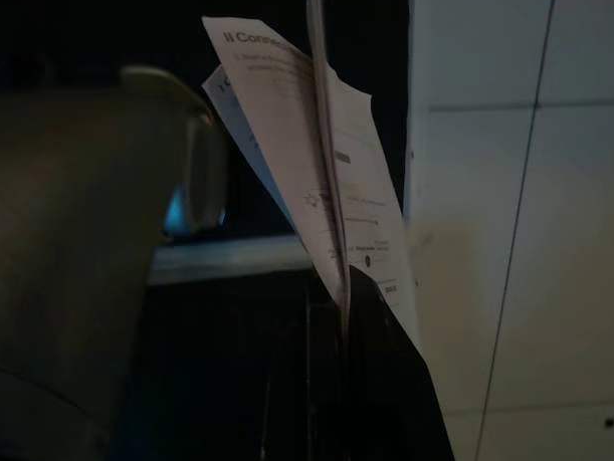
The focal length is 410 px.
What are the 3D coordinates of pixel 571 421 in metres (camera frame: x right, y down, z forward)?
(0.540, 0.390, 0.840)

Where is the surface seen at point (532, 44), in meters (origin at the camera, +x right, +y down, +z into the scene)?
(0.311, -0.257, 0.560)

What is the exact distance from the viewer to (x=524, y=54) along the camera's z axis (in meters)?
0.562

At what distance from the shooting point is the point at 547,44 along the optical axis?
56.2 cm

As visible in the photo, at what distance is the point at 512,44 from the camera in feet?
1.828

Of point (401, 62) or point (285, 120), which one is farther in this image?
point (401, 62)

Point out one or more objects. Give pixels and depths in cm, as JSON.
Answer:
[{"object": "printed leaflet", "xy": [302, 160], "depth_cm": 10.1}]

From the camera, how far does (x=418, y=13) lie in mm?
533

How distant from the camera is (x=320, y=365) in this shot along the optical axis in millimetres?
72

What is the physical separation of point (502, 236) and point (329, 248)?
0.646m

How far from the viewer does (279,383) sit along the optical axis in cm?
7.0

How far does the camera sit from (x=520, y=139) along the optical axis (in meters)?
0.606

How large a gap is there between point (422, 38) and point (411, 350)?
56.0cm

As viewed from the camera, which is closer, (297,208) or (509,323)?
(297,208)

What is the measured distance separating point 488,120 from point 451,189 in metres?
0.112

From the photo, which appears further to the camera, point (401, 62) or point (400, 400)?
point (401, 62)

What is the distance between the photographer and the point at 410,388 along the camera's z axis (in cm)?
6.8

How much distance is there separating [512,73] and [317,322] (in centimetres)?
61.2
